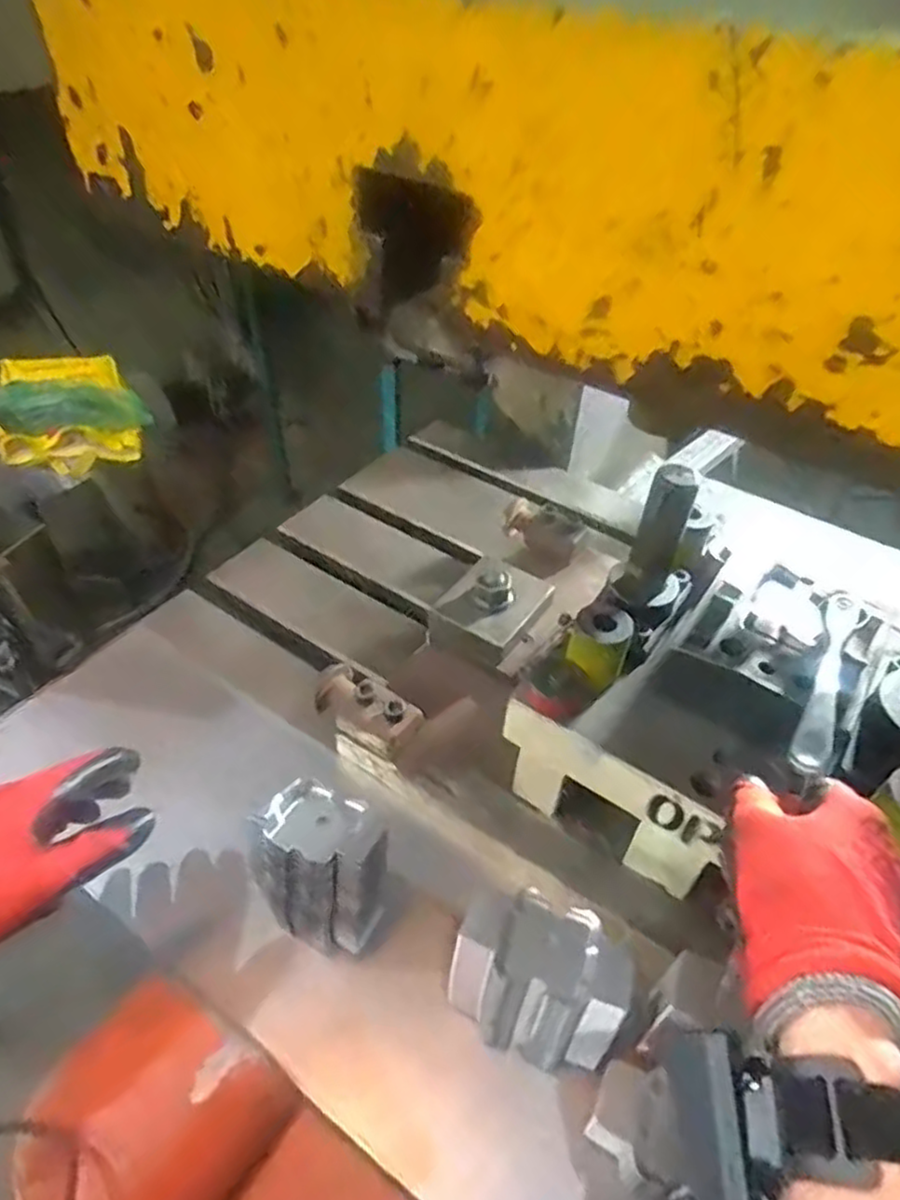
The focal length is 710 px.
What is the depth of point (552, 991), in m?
0.42
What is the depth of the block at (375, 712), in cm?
59.9
